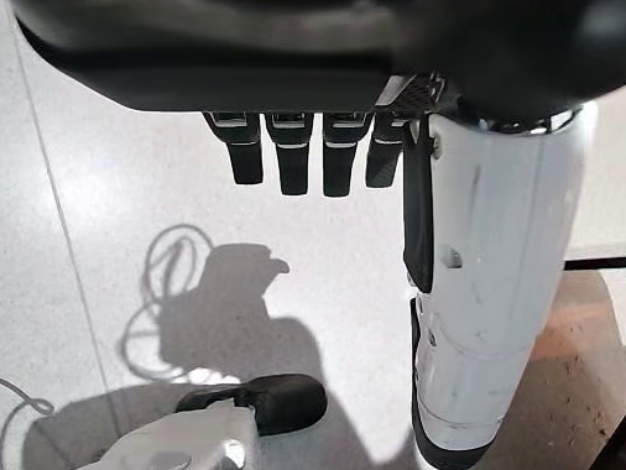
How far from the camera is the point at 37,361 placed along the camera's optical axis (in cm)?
48.4

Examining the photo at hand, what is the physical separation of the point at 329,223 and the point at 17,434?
17.79 inches

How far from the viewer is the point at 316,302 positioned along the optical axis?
1.823ft

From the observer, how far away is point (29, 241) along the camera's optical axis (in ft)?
1.69

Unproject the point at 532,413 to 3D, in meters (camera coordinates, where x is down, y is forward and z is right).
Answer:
(0.247, 0.557, 0.304)

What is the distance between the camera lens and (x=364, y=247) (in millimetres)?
591

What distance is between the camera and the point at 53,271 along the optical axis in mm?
511

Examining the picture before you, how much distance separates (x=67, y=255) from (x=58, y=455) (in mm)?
232

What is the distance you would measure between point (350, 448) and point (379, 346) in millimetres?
129

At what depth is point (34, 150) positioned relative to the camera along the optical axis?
54.8 cm

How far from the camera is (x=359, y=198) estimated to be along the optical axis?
0.61m

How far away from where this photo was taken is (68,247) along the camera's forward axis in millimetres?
521

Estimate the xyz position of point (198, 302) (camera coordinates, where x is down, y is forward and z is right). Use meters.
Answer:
(0.088, 0.529, -0.150)

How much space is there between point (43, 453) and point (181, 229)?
0.29 metres

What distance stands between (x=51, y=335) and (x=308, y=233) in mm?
345

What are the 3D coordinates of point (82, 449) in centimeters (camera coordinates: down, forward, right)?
(24.5, 47.0, -26.4)

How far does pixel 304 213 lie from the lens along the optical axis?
59.0cm

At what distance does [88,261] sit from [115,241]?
0.04 metres
